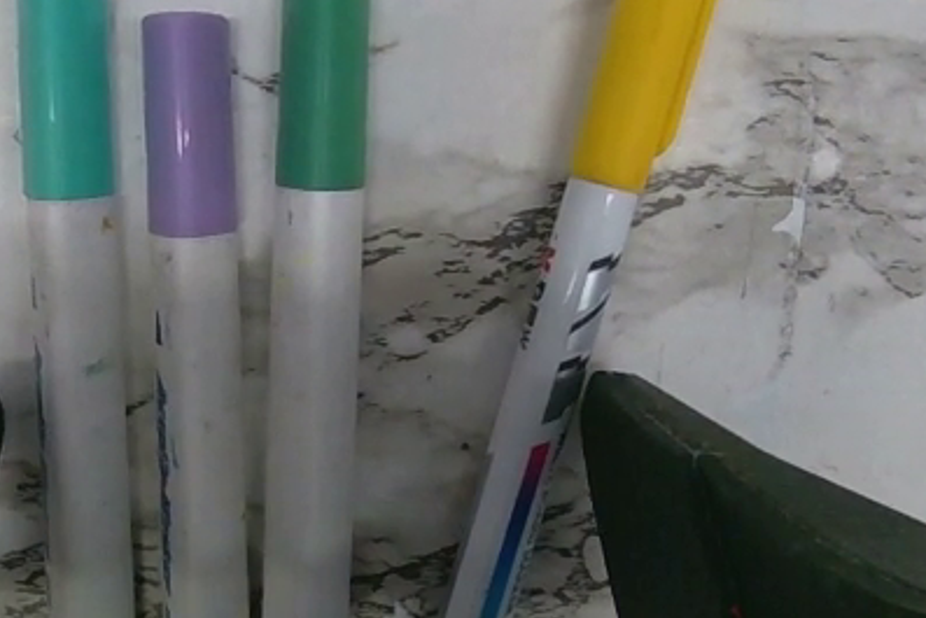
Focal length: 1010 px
If the purple cap near (183, 38) were pushed a little toward the right edge of the frame, would it get farther from the centre? Return JSON.
Answer: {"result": "no"}
Measuring sideways from the purple cap near (183, 38), which edge of the frame, right or left, could a ruler reach only in the longest distance? Return JSON.
Answer: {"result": "right"}
